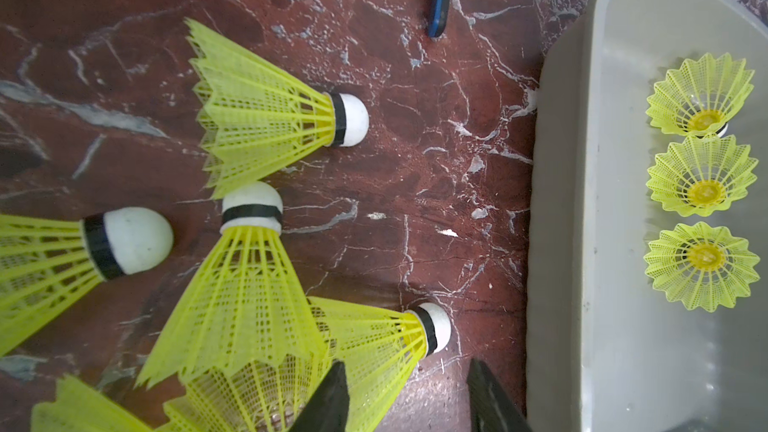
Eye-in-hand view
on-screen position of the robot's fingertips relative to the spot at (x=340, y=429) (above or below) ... Above.
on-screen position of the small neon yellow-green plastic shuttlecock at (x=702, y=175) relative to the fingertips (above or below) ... Above.
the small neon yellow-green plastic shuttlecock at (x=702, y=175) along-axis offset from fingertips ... 17.0 cm.
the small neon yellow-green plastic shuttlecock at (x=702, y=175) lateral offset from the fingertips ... 25.4 cm to the right.
